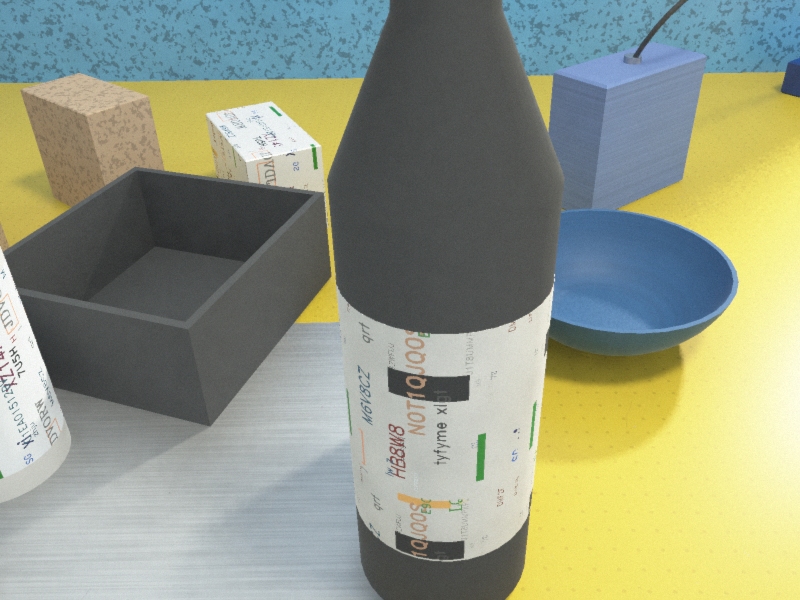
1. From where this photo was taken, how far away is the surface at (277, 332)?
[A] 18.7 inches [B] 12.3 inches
A
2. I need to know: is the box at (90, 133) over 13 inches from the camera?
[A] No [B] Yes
B
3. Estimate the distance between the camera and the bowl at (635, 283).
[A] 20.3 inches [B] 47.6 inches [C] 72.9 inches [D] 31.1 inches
A
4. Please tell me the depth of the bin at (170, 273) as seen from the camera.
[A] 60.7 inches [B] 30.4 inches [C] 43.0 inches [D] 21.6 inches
D
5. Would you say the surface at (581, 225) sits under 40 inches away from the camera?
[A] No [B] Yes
B
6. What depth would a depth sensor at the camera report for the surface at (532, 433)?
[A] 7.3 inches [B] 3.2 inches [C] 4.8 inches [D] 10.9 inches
D
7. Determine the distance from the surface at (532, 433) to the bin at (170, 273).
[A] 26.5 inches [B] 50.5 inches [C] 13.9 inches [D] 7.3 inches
C
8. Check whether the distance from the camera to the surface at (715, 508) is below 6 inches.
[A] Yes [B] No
B
